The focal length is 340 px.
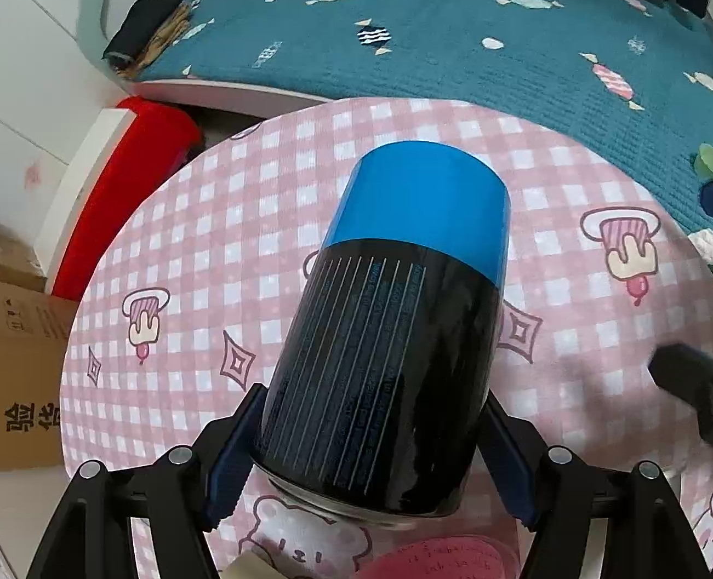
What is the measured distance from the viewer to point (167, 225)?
0.209 metres

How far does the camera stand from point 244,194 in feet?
0.639

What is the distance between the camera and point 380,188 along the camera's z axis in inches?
3.90

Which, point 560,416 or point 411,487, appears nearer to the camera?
point 411,487

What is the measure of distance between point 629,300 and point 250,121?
1.276m

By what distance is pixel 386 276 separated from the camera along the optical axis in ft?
0.283

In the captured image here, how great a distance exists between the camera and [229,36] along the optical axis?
70.6 cm

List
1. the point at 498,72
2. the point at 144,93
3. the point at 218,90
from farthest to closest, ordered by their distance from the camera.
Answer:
the point at 144,93, the point at 218,90, the point at 498,72

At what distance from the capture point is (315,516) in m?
0.145

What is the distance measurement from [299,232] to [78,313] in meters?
0.230

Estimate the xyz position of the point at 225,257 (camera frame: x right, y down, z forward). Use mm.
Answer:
(-77, -19, 188)

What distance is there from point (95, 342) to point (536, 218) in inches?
12.51

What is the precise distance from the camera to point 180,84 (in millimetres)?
762

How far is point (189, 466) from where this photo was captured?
0.067 meters

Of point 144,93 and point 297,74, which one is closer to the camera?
point 297,74

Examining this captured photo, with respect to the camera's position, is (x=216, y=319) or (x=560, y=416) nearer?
(x=560, y=416)

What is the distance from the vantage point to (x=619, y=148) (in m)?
0.391

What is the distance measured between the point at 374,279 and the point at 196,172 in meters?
0.191

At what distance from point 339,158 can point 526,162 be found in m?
0.104

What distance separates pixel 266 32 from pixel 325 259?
0.900 m

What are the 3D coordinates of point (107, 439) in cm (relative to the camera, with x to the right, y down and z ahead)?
(-19.8, 11.5, 19.1)

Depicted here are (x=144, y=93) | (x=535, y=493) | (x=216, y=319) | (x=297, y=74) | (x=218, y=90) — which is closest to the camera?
(x=535, y=493)

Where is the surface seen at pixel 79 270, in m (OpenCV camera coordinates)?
(-0.926, -0.073, 0.841)
